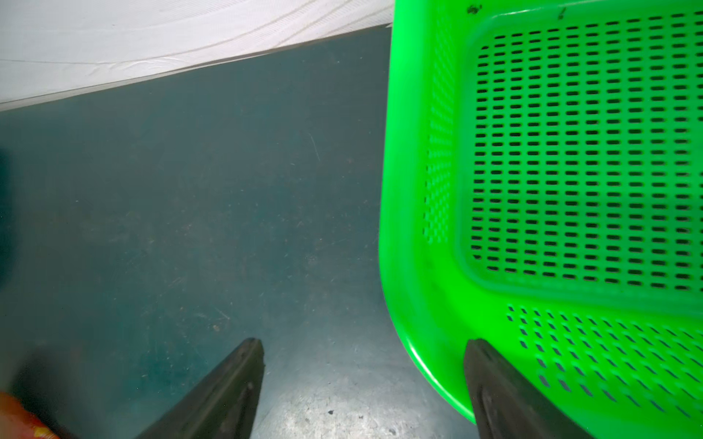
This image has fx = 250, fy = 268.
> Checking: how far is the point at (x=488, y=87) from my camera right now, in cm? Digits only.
18.8
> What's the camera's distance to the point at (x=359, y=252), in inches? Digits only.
8.4
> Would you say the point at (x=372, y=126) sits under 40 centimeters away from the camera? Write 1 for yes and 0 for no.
1
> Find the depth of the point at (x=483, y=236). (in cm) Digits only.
18.0
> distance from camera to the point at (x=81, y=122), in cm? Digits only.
34.0
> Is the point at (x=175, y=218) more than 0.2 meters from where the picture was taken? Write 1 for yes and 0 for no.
1
